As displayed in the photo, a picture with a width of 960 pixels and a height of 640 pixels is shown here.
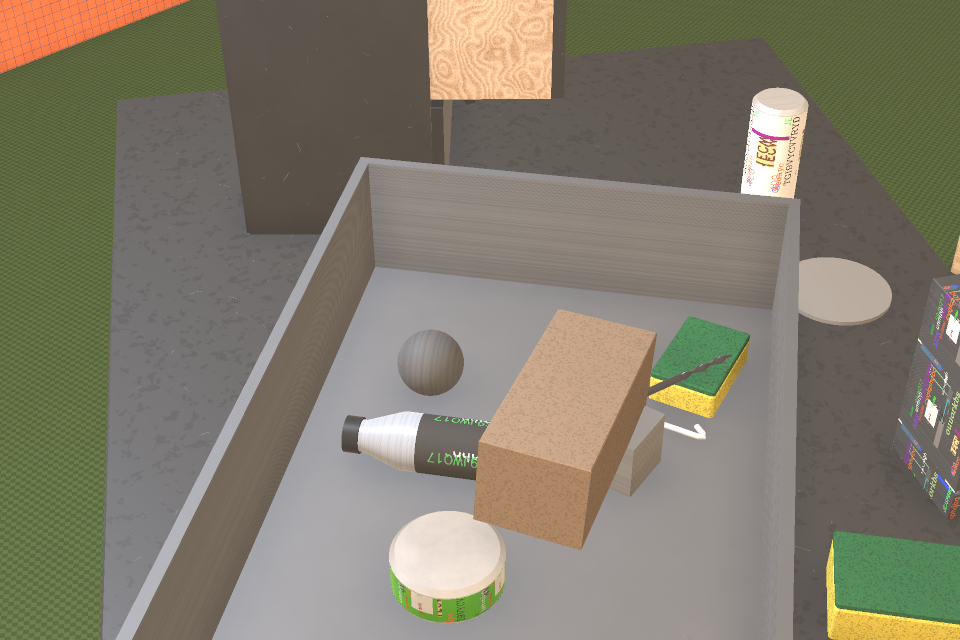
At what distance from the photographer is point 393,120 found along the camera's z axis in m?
1.293

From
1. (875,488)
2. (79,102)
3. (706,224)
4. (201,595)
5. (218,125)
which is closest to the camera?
(201,595)

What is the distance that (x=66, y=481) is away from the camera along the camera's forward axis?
2399mm

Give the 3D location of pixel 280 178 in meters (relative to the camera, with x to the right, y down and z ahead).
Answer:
(-0.195, -0.139, 1.334)

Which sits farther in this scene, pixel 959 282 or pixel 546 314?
pixel 546 314

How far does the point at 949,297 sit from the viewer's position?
3.277 feet

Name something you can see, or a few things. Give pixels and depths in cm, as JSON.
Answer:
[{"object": "bottle", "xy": [418, 442], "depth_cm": 106.7}, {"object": "sponge", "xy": [695, 352], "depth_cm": 116.7}]

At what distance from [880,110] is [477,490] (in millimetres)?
2745

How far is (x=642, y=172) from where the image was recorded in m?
1.463

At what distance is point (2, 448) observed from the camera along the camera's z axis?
97.14 inches

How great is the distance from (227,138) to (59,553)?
1034mm

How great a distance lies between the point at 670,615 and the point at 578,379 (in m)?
0.182

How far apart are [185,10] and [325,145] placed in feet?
9.150

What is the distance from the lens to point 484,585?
0.962 metres

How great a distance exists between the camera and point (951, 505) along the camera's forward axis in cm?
104.6

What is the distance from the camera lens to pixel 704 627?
0.971 metres

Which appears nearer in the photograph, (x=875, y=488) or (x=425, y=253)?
(x=875, y=488)

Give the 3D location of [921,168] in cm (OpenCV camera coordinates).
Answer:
(103.8, -35.6, 320.2)
